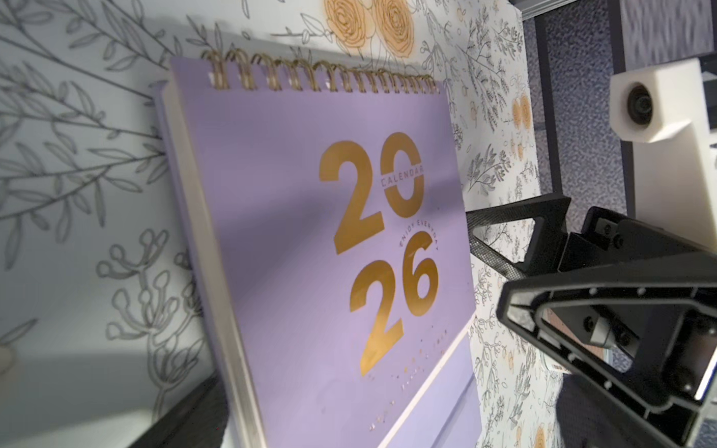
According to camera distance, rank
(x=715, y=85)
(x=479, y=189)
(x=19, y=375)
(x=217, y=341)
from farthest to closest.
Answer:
(x=479, y=189)
(x=715, y=85)
(x=217, y=341)
(x=19, y=375)

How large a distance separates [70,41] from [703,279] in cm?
19.1

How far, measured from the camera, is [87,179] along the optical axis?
8.2cm

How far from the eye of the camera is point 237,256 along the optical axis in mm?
95

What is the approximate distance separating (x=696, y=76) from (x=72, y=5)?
21.4 centimetres

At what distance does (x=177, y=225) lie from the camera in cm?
9.6

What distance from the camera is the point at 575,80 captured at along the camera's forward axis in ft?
1.378

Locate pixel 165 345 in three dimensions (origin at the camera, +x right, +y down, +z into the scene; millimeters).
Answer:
(-48, 28, 94)

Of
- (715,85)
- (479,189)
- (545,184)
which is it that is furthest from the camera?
(545,184)

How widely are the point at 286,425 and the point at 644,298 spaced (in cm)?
12.5

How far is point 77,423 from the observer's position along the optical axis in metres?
0.082

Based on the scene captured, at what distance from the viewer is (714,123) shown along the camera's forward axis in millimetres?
135

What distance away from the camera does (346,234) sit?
12.6 cm

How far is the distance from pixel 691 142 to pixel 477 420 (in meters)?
0.179

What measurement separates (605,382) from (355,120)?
133 mm

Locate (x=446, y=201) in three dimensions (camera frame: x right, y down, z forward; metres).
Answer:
(0.049, -0.012, 0.185)

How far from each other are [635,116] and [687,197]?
0.043 m

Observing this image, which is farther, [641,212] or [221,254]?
[641,212]

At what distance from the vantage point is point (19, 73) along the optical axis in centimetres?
7.4

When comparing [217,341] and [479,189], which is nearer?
[217,341]

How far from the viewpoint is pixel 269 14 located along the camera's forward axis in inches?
4.73

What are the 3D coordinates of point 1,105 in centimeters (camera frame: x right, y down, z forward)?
(-7.0, -2.2, 7.2)

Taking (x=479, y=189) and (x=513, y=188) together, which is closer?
(x=479, y=189)
